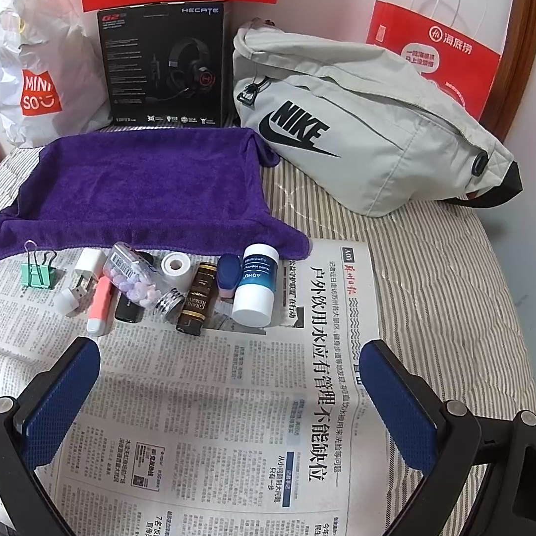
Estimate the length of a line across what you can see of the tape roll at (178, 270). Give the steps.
Real size ≈ 3.5 cm
Edges: (165, 256), (192, 281)
Size in pixels = sqrt((192 - 165)^2 + (281 - 256)^2) = 37 px
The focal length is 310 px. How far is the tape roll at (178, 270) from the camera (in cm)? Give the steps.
Depth = focal length * real size / size in pixels = 310 * 3.5 / 37 = 29.3 cm
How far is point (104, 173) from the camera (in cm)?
41.2
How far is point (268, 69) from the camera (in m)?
0.390
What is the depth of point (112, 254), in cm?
26.4
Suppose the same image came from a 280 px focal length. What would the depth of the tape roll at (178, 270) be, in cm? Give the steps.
Depth = focal length * real size / size in pixels = 280 * 3.5 / 37 = 26.5 cm
